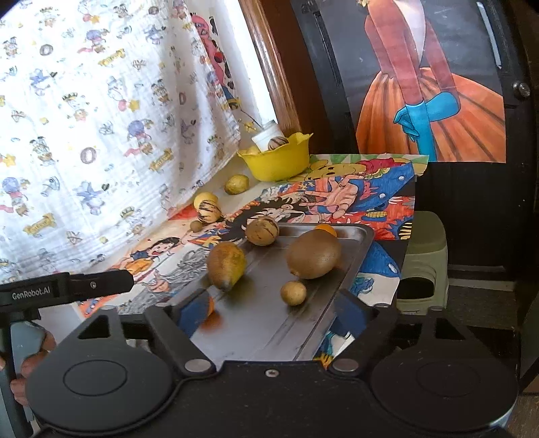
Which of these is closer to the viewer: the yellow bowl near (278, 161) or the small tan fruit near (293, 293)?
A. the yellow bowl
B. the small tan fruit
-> B.
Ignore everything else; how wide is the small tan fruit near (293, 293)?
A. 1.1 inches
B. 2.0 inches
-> A.
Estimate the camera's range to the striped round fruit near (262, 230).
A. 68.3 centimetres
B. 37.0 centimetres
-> B.
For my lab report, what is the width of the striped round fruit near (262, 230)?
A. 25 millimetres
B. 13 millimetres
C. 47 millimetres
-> C.
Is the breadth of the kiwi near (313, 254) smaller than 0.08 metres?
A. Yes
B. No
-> A.
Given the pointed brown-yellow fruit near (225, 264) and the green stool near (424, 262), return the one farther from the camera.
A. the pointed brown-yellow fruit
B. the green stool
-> B.
